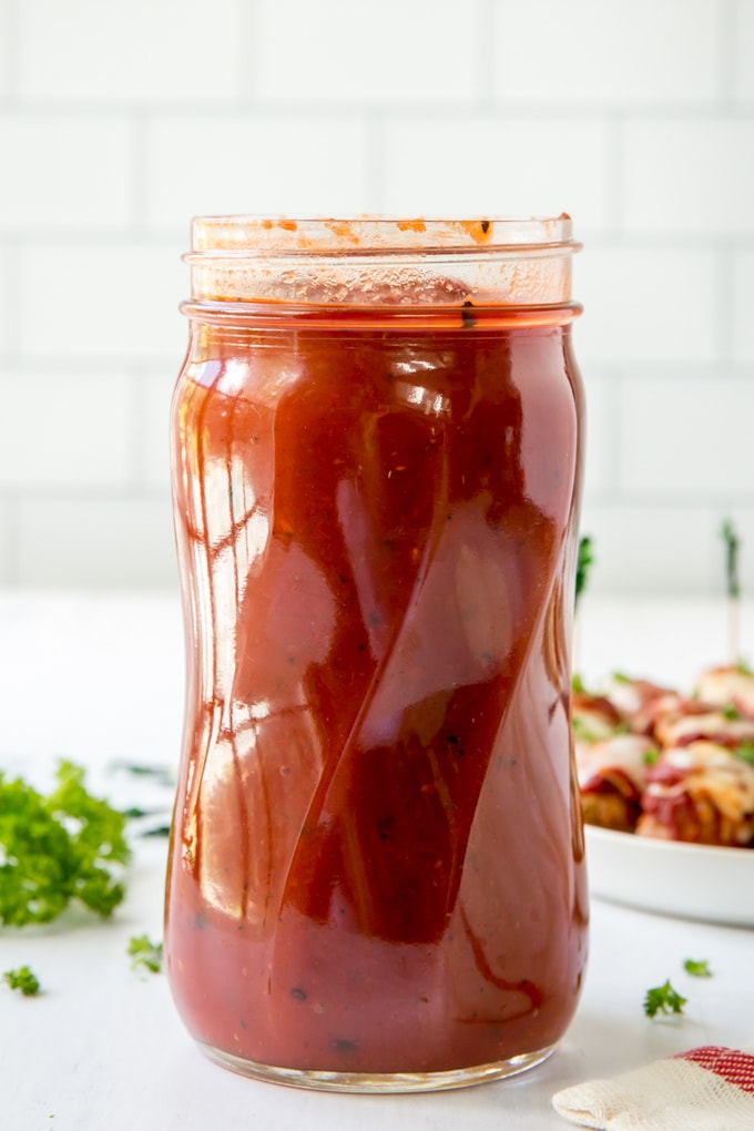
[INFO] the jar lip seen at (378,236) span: 7.5 cm.
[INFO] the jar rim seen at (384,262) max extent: 7.5 cm.
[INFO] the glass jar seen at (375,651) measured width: 7.3 cm.
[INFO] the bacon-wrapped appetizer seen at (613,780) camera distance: 61.4 cm.
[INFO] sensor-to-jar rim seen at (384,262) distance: 45.5 cm.
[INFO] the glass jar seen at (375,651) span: 16.9 cm.
